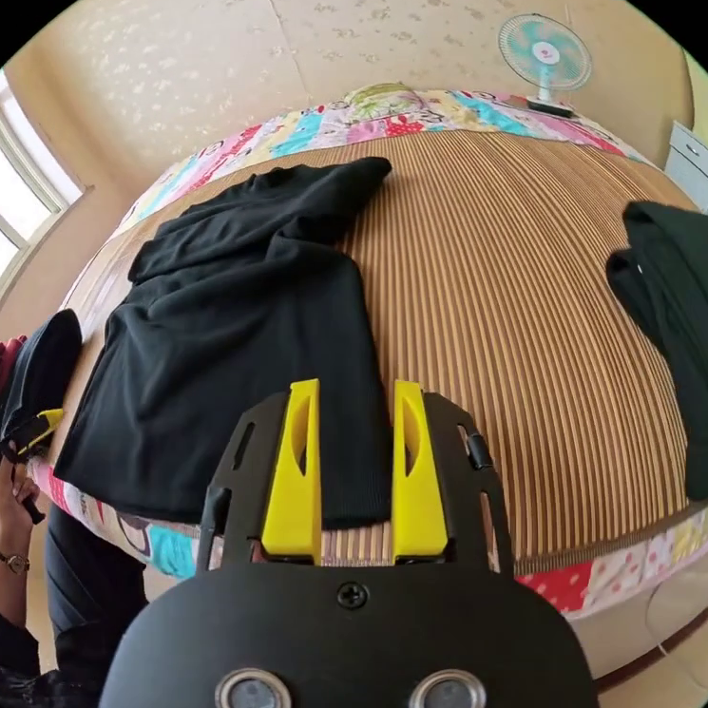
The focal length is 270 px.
**Question:** farther from camera: the spot at pixel [379, 485] than the spot at pixel [121, 434]? (yes/no)
**Answer:** No.

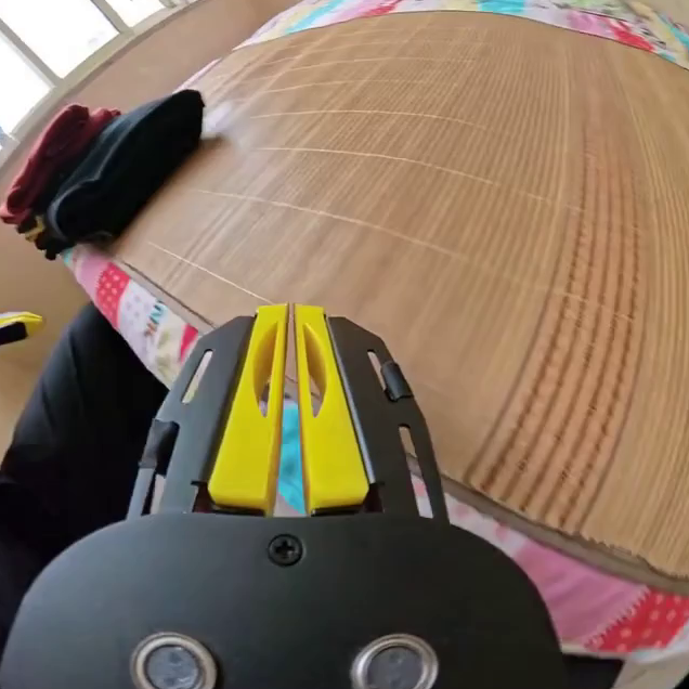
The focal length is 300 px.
**Question:** farther from camera: the spot at pixel [375, 564] than the spot at pixel [87, 151]? (yes/no)
**Answer:** No.

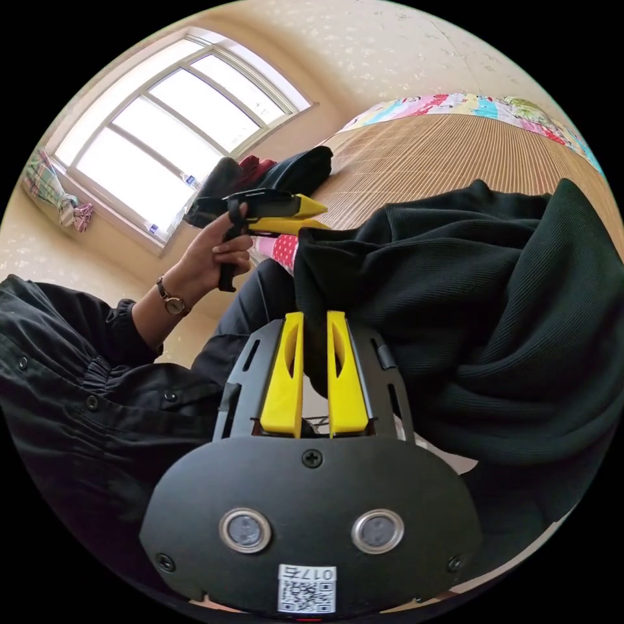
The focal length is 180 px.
**Question:** farther from camera: the spot at pixel [355, 468] than the spot at pixel [274, 175]? (yes/no)
**Answer:** No.

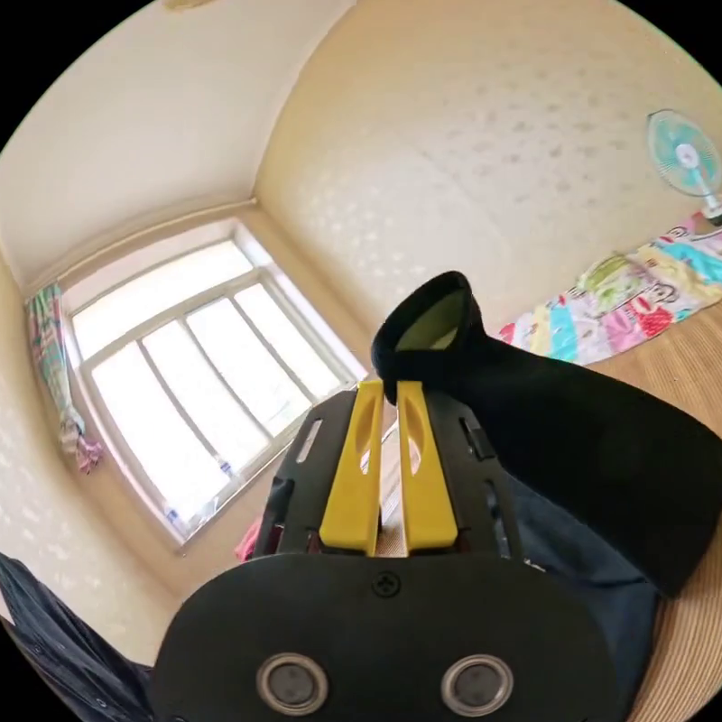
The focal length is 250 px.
**Question:** farther from camera: the spot at pixel [511, 199] than the spot at pixel [291, 356]? (yes/no)
**Answer:** No.

